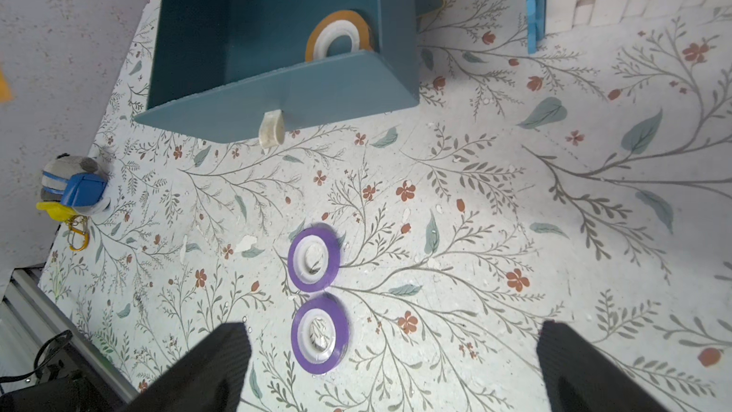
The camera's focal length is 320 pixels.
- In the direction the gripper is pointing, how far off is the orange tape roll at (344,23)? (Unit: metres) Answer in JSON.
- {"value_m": 0.185}
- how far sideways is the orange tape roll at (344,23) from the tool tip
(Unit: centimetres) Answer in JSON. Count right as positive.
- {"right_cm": -3.7}
